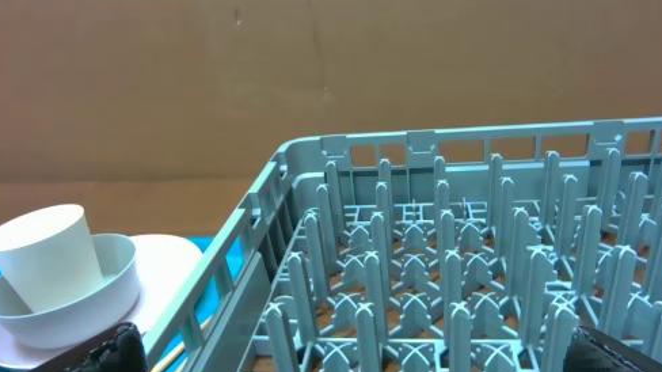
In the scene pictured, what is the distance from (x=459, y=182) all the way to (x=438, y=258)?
0.367 feet

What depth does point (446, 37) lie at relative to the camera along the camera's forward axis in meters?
0.530

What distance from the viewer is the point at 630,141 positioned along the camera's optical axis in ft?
1.420

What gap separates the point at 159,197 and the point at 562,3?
587mm

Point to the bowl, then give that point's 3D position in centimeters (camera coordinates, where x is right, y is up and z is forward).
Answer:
[87,314], at (-19.2, -10.2, 35.6)

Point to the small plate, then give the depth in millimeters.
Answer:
(174, 264), 440 millimeters

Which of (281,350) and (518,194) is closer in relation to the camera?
(281,350)

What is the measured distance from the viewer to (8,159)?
76.7 cm

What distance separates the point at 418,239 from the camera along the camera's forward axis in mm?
421

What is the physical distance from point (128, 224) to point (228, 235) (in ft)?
1.093

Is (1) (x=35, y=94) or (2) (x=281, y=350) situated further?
(1) (x=35, y=94)

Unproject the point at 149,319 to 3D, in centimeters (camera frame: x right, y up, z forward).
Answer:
(-15.2, -11.3, 37.8)

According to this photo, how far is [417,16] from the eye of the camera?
528mm

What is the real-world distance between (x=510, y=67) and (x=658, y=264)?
302 mm

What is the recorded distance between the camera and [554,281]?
35.2 cm

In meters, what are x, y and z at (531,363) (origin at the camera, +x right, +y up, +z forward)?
(0.133, -0.118, 0.285)

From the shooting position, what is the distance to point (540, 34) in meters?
0.506

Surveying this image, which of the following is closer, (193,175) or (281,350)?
(281,350)

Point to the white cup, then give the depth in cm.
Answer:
(44, 259), 36.5 cm

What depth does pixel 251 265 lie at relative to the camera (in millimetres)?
354
